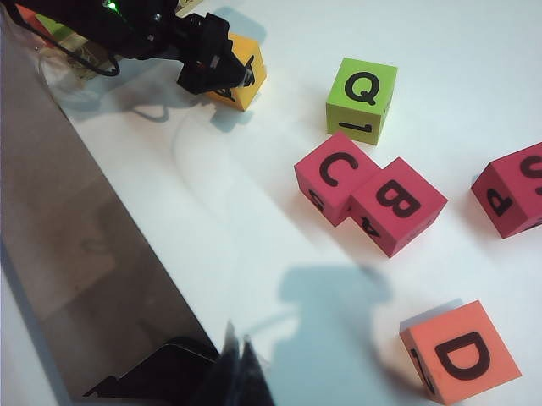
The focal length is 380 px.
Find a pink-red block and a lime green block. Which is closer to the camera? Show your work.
Pink-red block: at (506, 189), depth ≈ 28.7 cm
Lime green block: at (358, 101), depth ≈ 33.4 cm
Compare the depths: 28.7 < 33.4
Closer: pink-red block
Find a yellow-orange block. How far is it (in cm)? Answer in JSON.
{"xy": [246, 48], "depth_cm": 37.4}
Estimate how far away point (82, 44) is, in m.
0.427
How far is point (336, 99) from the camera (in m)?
0.339
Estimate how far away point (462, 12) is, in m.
0.413
